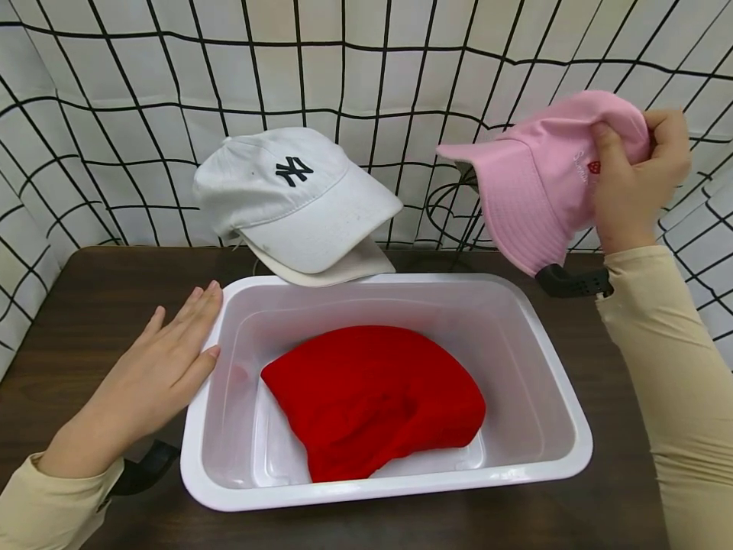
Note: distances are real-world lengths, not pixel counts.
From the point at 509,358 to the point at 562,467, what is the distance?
14.2 cm

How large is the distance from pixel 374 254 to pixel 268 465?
29.9 cm

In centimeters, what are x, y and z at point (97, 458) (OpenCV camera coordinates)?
(-19.3, 14.6, 26.7)

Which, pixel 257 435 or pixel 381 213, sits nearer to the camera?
pixel 381 213

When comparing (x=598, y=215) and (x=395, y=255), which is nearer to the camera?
(x=598, y=215)

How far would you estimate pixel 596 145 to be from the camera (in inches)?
12.95

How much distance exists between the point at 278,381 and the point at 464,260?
34.5 centimetres

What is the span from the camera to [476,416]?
424mm

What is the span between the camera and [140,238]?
24.28 inches

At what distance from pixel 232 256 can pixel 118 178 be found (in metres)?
0.198

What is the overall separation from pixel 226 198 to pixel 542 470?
41.0 centimetres

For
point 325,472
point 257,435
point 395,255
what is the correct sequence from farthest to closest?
1. point 395,255
2. point 257,435
3. point 325,472

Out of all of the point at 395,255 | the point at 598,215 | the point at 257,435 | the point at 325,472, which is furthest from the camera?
the point at 395,255

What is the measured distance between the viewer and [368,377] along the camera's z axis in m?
0.451

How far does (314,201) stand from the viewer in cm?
38.6

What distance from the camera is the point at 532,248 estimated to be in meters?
0.362

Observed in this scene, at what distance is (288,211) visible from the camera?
1.273ft

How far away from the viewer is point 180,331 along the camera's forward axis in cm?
32.3

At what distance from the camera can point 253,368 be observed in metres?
0.468

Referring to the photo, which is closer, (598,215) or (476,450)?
(598,215)

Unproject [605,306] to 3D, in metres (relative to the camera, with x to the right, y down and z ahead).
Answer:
(0.213, 0.031, 0.332)

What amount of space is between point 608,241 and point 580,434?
188mm

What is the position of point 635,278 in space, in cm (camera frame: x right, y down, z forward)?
(21.8, 0.4, 30.2)
